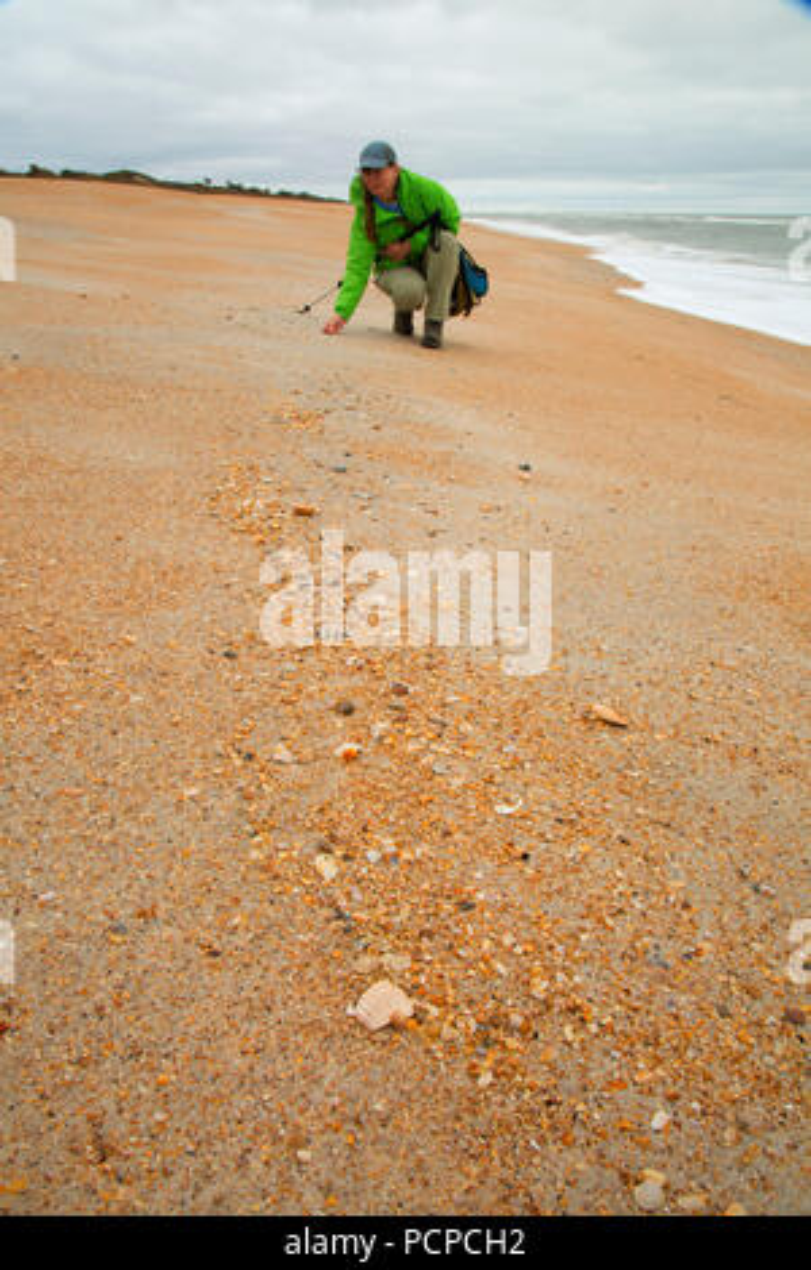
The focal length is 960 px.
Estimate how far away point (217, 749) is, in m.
1.902
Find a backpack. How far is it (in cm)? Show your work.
Position in the image: (466, 274)
Edge pixels: (425, 217), (479, 303)
Span in pixels = sqrt((479 - 425)^2 + (303 - 217)^2) = 102 px
Real span ≈ 47.1 cm
Distance from the camera = focal length * real span / span in pixels = 960 * 47.1 / 102 = 443.3 cm
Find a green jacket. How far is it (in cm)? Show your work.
Position in the image: (387, 231)
Edge pixels: (336, 312), (436, 182)
Span in pixels = sqrt((436 - 336)^2 + (312 - 182)^2) = 164 px
Real span ≈ 70.9 cm
Distance from the camera = focal length * real span / span in pixels = 960 * 70.9 / 164 = 415.0 cm
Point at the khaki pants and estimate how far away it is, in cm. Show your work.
Position in the image: (425, 282)
Edge pixels: (396, 306), (458, 249)
Span in pixels = sqrt((458 - 396)^2 + (306 - 249)^2) = 84 px
Real span ≈ 38.2 cm
Distance from the camera = focal length * real span / span in pixels = 960 * 38.2 / 84 = 436.6 cm
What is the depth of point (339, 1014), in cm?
159.7
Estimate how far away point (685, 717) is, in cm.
206.3
